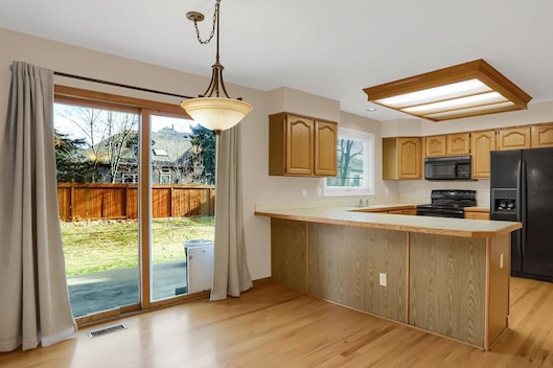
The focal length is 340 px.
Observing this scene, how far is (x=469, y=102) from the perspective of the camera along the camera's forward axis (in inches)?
153

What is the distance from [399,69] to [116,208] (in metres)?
3.22

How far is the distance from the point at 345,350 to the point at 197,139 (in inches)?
107

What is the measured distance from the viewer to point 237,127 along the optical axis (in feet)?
13.2

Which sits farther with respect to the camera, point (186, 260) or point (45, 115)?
point (186, 260)

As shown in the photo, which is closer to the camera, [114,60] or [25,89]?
[25,89]

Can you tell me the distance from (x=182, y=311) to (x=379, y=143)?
4445 millimetres

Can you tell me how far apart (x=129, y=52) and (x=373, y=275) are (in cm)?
316

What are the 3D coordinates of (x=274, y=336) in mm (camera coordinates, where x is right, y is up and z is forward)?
(-13, -1290, 2874)

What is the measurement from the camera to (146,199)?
11.8 ft

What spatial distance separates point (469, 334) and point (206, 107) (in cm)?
263

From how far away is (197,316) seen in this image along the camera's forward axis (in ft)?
11.1

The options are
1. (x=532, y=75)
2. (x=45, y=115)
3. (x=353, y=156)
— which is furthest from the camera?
(x=353, y=156)

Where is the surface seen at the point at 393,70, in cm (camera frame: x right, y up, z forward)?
(124, 120, 354)

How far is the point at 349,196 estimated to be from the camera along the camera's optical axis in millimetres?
5606

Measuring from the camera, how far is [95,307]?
334cm

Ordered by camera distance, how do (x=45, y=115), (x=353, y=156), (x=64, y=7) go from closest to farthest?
1. (x=64, y=7)
2. (x=45, y=115)
3. (x=353, y=156)

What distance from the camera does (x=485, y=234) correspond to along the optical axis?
2.32 m

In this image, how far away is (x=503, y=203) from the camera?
4.59m

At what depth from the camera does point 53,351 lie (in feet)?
8.89

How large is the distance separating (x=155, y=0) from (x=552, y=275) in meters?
5.26

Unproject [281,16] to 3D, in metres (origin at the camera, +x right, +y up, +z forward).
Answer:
(0.04, 1.23, 2.51)
